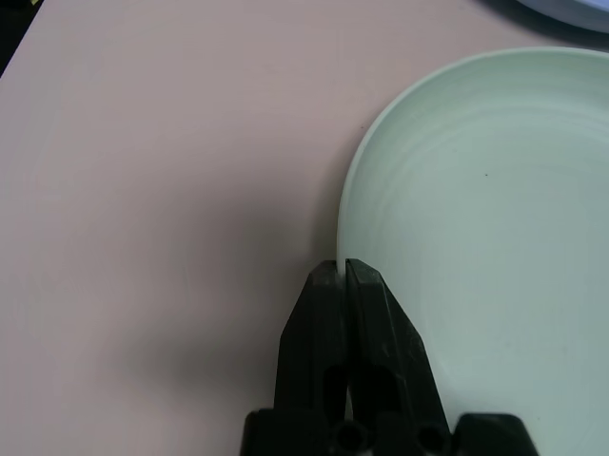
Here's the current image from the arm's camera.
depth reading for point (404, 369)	7.5 centimetres
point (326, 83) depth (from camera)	16.4 centimetres
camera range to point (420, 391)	7.0 centimetres
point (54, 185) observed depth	14.5 centimetres
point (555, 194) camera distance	14.3 centimetres
